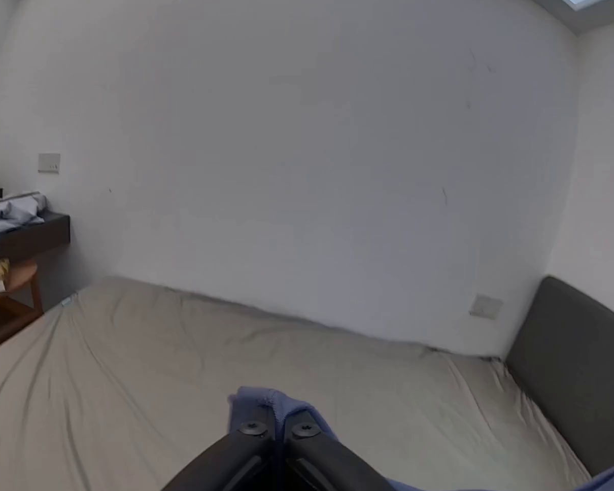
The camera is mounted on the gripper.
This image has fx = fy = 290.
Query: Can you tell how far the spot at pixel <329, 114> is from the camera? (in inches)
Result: approx. 39.6 in
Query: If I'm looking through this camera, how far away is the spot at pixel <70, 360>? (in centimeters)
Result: approx. 58.7 cm
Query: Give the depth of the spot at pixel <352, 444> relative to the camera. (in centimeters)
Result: approx. 61.1 cm
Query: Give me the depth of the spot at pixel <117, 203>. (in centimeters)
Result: approx. 108.0 cm
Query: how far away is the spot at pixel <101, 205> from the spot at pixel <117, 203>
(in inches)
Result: approx. 3.9 in
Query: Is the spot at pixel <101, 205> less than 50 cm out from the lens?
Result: nope
